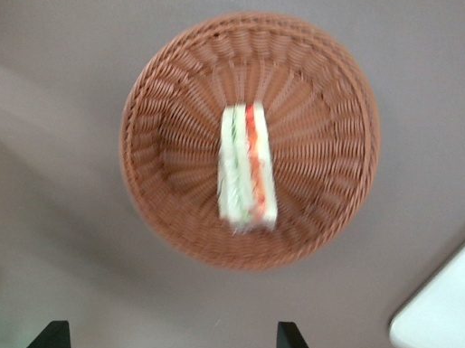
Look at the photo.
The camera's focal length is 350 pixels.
Input: Which way, left or right, should the sandwich be dragged across the image to reach the basket located at column 174, row 173?
Options: right | left
Output: left
Input: Down or up in the image: which way moves the gripper away from the basket located at column 174, row 173?
Options: up | down
Output: down
Input: Would the fingertips stop short of the sandwich with the gripper advancing 9 centimetres?
Options: No | Yes
Output: Yes
Input: Does a forward move of 77 centimetres leave the gripper's fingertips short of the basket located at column 174, row 173?
Options: Yes | No
Output: No
